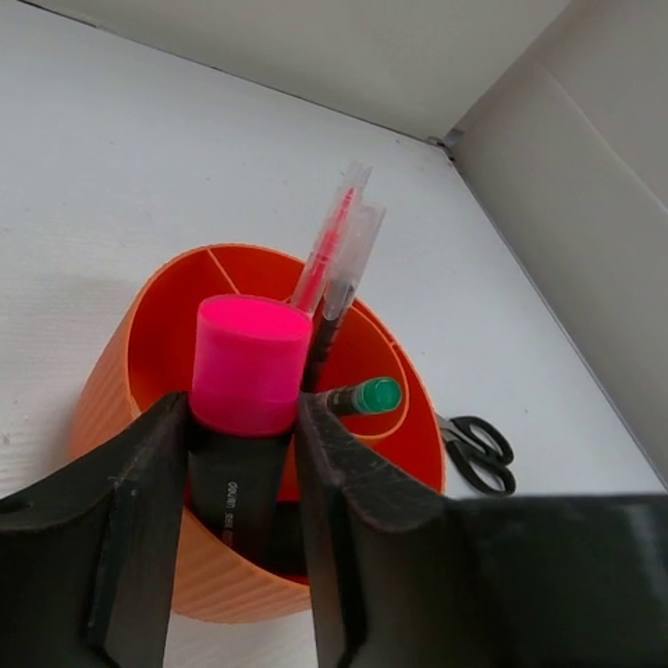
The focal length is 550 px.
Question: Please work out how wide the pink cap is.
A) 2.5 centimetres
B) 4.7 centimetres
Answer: A) 2.5 centimetres

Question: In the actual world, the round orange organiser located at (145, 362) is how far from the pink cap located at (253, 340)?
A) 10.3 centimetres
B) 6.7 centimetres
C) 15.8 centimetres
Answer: C) 15.8 centimetres

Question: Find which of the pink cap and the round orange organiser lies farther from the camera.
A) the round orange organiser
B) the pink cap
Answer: A) the round orange organiser

